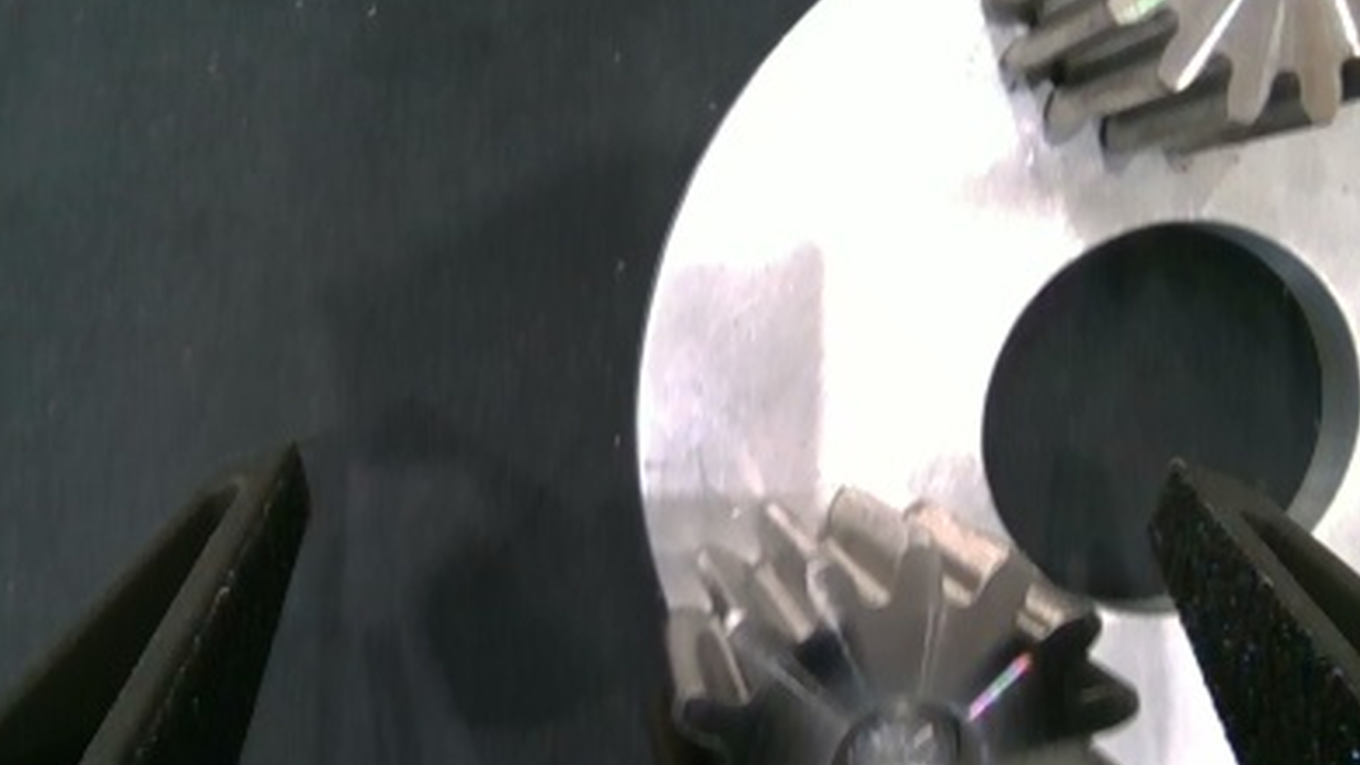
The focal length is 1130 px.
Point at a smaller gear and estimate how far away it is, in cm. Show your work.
Pixel: (895, 697)
Edge pixels: (700, 744), (1090, 744)
Apparent size = 1090 - 700 = 390 px
Real size ≈ 4.1 cm
Distance from the camera = focal length · real size / apparent size = 1130 · 4.1 / 390 = 11.9 cm
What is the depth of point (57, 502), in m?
0.145
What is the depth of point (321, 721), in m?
0.153
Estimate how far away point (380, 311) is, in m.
0.144
